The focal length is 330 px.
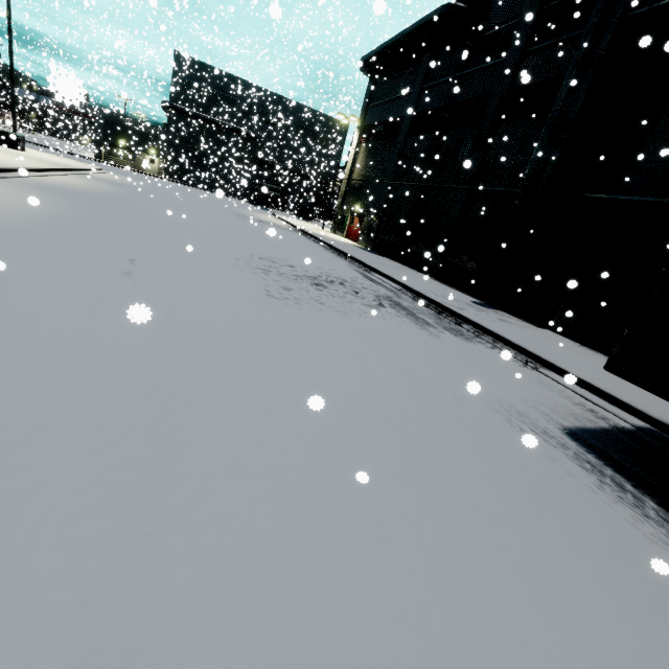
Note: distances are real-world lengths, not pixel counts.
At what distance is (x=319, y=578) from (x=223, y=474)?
1.10 metres

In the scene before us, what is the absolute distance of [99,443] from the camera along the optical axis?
2742mm

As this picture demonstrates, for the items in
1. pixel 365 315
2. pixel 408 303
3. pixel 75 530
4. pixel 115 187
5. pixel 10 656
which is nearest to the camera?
pixel 10 656

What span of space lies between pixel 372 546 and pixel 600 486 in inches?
136

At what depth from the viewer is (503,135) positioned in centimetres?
1588

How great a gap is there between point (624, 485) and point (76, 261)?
970 cm

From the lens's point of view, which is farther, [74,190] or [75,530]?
[74,190]

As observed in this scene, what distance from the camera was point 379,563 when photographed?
2414mm

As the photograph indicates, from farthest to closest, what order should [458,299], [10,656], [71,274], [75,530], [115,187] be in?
1. [115,187]
2. [458,299]
3. [71,274]
4. [75,530]
5. [10,656]

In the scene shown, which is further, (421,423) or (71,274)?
(71,274)

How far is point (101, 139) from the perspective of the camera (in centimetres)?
4275

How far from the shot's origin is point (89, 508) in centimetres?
223

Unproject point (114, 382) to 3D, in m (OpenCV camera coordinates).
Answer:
(-2.30, 0.50, 3.50)

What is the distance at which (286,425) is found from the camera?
11.8 feet

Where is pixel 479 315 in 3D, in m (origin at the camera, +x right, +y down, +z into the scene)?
(5.09, -0.68, 11.75)

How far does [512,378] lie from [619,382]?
11.3 ft

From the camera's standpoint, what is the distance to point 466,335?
9656 millimetres

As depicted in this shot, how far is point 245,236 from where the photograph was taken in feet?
52.6

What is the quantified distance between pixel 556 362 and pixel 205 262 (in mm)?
9494

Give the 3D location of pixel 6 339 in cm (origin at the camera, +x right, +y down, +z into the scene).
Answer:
(-362, 5, 369)

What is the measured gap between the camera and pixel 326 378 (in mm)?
4840

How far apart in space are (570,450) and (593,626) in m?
2.90

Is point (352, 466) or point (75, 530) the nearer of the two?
point (75, 530)
